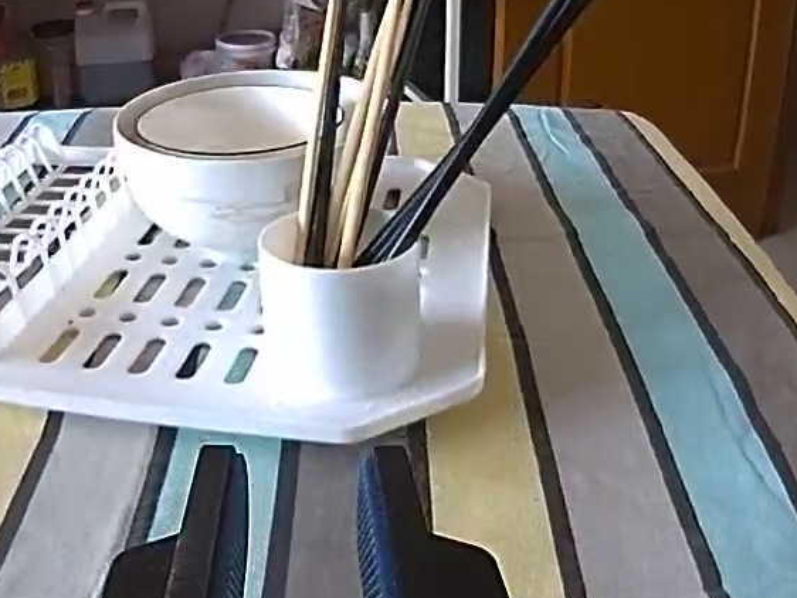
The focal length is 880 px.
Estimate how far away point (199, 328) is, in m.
0.422
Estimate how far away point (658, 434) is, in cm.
34.5
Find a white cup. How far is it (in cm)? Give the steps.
Position in the image: (343, 330)
Endpoints: (261, 307), (420, 307)
Span in pixels = 420 - 261 = 159 px
Actual span ≈ 6.5 cm
Distance = focal length · actual span / span in pixels = 880 · 6.5 / 159 = 36.0 cm
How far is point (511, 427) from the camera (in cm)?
35.6
